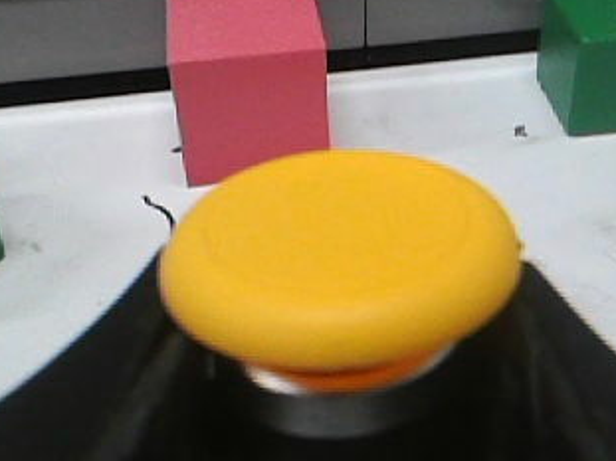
Prompt: Depth to the spot at pixel (244, 206), please. In cm, please. Just the number.
Response: 10.9

Prompt: Quick one: depth of the spot at pixel (161, 317) (cm)? Just the number.
Response: 10.0

Prompt: How distant is the spot at pixel (373, 238) from the spot at pixel (62, 103) (cm)? Just the number.
Response: 36.4

Prompt: How much more distant than the spot at pixel (476, 351) is the spot at pixel (205, 161) (cm)? Just the number.
Response: 28.5

Prompt: is the spot at pixel (129, 56) closer than 100cm to the camera
True or false?
Response: True.

Prompt: I need to know which of the spot at pixel (373, 238) and the spot at pixel (62, 103) is farther from the camera.
Response: spot at pixel (62, 103)

Prompt: How far is the spot at pixel (244, 206) located from the spot at pixel (161, 317) (cm)? Just the number.
Response: 1.6

